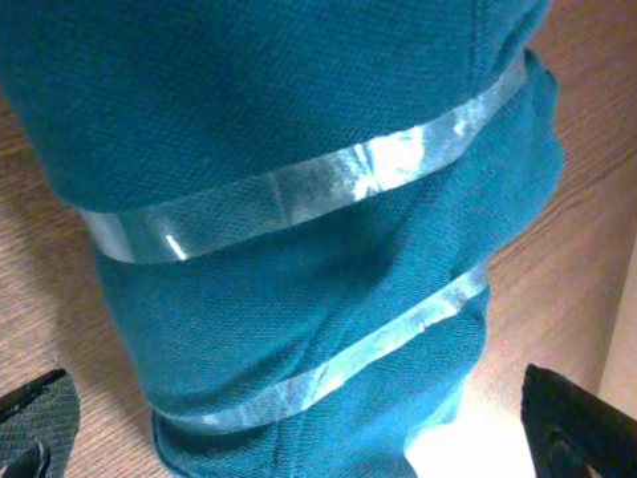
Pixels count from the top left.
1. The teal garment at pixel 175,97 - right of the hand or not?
No
